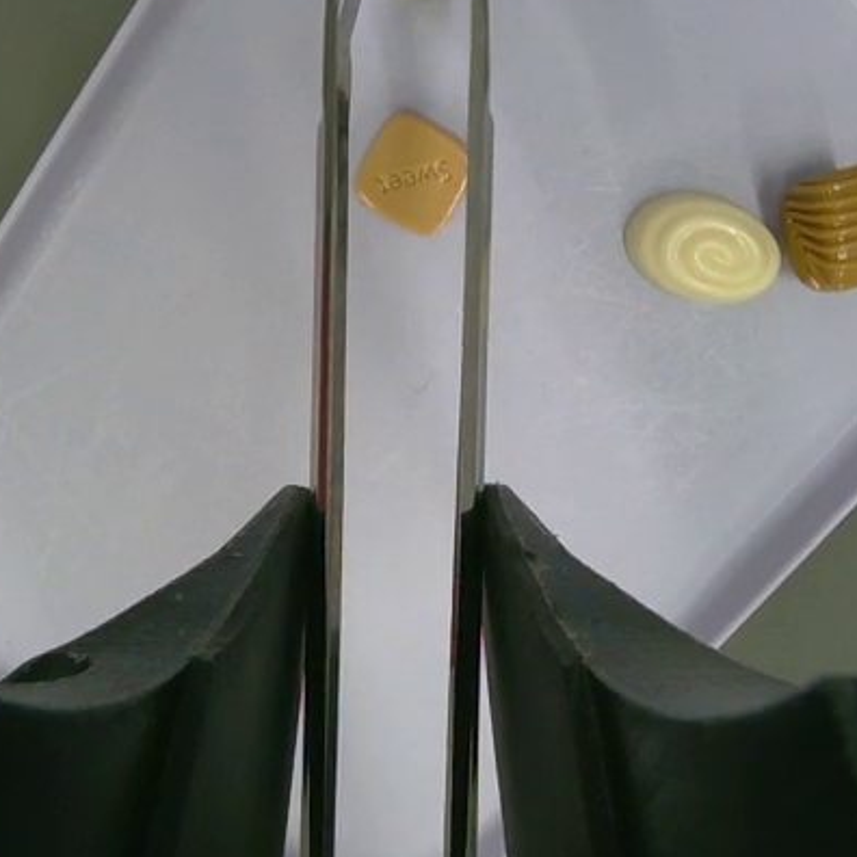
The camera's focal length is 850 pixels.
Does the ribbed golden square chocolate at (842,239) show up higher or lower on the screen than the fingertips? Higher
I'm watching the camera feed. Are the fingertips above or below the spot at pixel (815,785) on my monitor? Above
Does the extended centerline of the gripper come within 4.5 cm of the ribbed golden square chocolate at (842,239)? No
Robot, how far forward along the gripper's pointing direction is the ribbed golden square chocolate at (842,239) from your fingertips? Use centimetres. 7 cm
